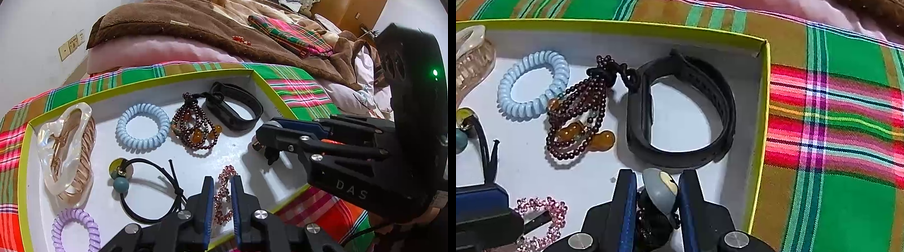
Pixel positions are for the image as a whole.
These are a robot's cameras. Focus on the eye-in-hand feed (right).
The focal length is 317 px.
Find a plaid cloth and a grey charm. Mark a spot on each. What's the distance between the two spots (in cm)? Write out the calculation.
Plaid cloth: at (887, 147), depth ≈ 13.4 cm
Grey charm: at (660, 193), depth ≈ 10.7 cm
Difference across the image ≈ 12.3 cm
Depth difference = 13.4 - 10.7 = 2.7 cm
Total distance = √(difference across the image² + depth difference²) = √(12.3² + 2.7²) = 12.6 cm
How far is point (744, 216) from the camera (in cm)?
11.0
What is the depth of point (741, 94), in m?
0.159
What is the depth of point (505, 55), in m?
0.224
